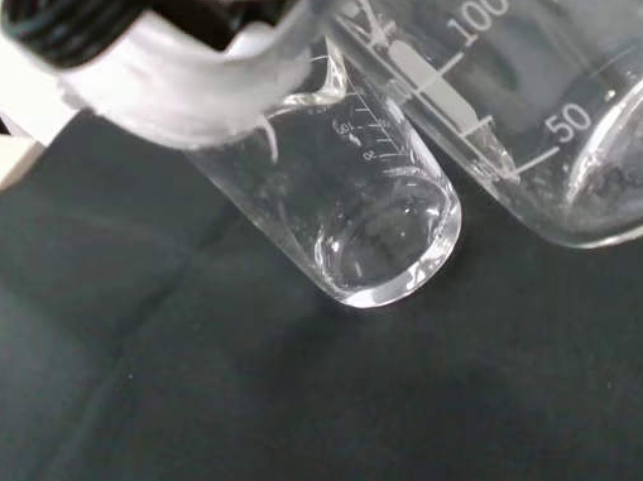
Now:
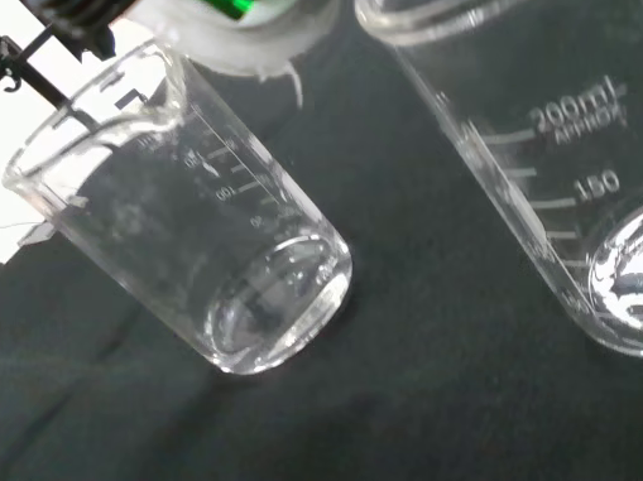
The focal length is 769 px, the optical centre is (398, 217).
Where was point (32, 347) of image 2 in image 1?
[130, 214]
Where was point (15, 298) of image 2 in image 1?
[105, 152]
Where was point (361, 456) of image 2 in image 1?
[472, 422]
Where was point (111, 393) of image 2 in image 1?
[219, 287]
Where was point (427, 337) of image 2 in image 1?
[538, 317]
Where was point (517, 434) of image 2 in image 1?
[625, 442]
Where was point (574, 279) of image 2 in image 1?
moved
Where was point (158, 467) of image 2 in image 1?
[273, 379]
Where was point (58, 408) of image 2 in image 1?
[166, 289]
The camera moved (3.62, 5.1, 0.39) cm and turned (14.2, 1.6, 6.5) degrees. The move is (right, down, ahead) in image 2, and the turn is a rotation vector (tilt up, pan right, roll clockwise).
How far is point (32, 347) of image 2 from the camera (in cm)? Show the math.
Match in image 1: (130, 214)
Lens distortion: small
Corrected for the turn = (130, 214) rotated by (-14.2, -1.6, -6.5) degrees = (108, 443)
Disparity in y = 443 - 347 = 96 px
Pixels from centre = 443 - 217 = 226 px
Depth = (focal length * move down - pixels from centre * move ahead) / disparity = (769 * 5.1 - 226 * 0.39) / 96 = (3921.9 - 88.14) / 96 = 3833.76 / 96 = 39.9 cm
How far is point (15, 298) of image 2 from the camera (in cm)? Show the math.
Match in image 1: (105, 152)
Lens distortion: small
Corrected for the turn = (105, 152) rotated by (-14.2, -1.6, -6.5) degrees = (81, 380)
Disparity in y = 380 - 298 = 82 px
Pixels from centre = 380 - 217 = 163 px
Depth = (focal length * move down - pixels from centre * move ahead) / disparity = (769 * 5.1 - 163 * 0.39) / 82 = (3921.9 - 63.57) / 82 = 3858.33 / 82 = 47.1 cm
